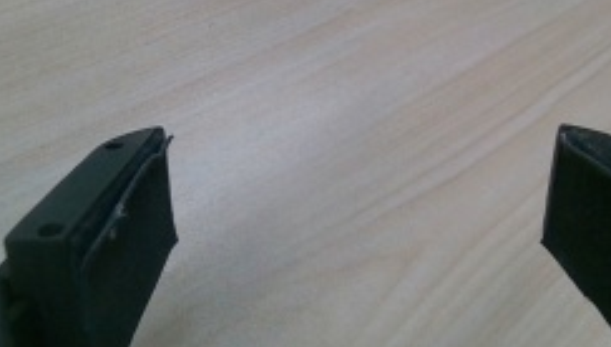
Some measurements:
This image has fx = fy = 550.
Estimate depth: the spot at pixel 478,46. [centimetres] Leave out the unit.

19

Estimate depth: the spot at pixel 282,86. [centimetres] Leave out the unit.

16

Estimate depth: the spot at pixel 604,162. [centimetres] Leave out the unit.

8

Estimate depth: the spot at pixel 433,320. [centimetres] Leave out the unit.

15

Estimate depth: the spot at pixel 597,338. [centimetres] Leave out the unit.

16

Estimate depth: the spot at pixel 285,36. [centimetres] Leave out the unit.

17

